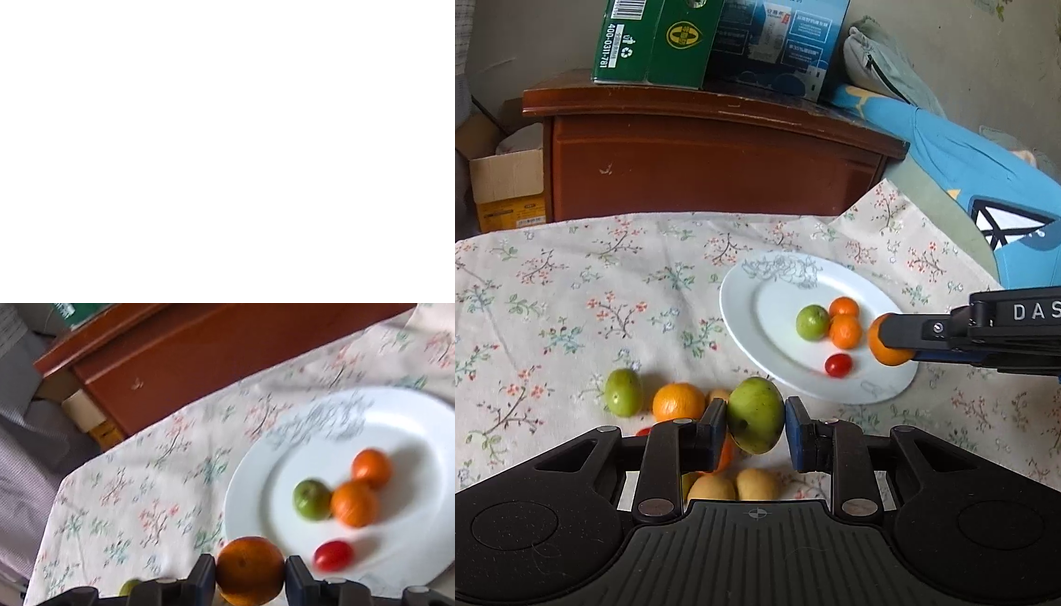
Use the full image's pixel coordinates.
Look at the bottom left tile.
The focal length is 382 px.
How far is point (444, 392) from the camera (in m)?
0.286
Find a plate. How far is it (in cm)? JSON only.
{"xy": [447, 438], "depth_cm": 25.4}
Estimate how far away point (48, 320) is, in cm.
73.4
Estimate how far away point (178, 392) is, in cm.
44.0
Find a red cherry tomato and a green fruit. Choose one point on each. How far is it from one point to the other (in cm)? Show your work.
Red cherry tomato: at (334, 556), depth ~ 23.1 cm
Green fruit: at (312, 500), depth ~ 25.4 cm
Offset in the image plane ~ 3.6 cm
Depth offset = 25.4 - 23.1 = 2.3 cm
Straight-line distance = sqrt(offset in the image plane**2 + depth offset**2) = sqrt(3.6**2 + 2.3**2) = 4.3 cm
